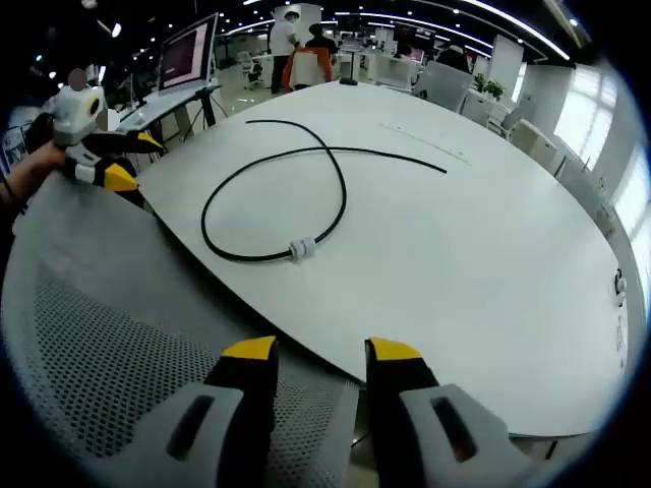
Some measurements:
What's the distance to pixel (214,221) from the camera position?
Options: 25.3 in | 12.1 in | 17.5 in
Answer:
12.1 in
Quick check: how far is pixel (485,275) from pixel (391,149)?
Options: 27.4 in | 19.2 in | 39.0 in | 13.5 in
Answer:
13.5 in
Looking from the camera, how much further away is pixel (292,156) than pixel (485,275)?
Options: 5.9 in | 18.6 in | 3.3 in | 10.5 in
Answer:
5.9 in
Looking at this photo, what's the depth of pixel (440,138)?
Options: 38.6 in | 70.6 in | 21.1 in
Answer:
21.1 in
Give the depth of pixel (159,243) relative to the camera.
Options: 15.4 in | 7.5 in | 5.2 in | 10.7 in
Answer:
10.7 in
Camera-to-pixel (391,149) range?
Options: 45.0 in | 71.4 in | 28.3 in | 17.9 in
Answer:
17.9 in
